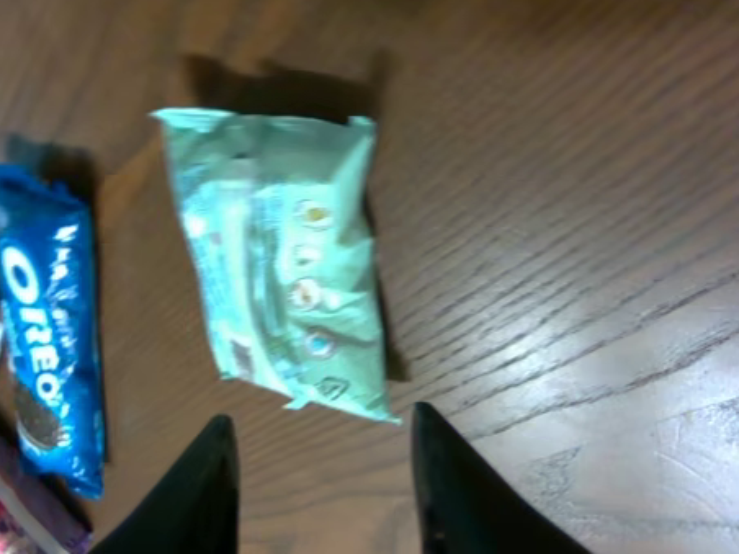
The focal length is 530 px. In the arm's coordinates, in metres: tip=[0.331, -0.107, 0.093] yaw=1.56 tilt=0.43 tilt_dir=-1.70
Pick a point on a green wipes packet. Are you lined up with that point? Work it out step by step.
Green wipes packet: pixel (268, 172)
Where the gripper would land: (439, 255)
Gap right in the picture ≈ -0.045 m
Gap up in the picture ≈ 0.033 m
Picture right, in the arm's axes = (cos(yaw), sin(yaw)) = (cos(1.56), sin(1.56)) = (0.011, 1.000)
Picture up, in the arm's axes = (-sin(yaw), cos(yaw)) = (-1.000, 0.011)
Move = gap right · picture right + gap up · picture up = -0.045 · (0.011, 1.000) + 0.033 · (-1.000, 0.011) = (-0.033, -0.045) m
Target = tip + move = (0.331, -0.107) + (-0.033, -0.045) = (0.298, -0.152) m
Distance to move = √((-0.033)² + (-0.045)²) = 0.056 m
Lined up (within 0.02 m)? 0.056 ≥ 0.02, so no
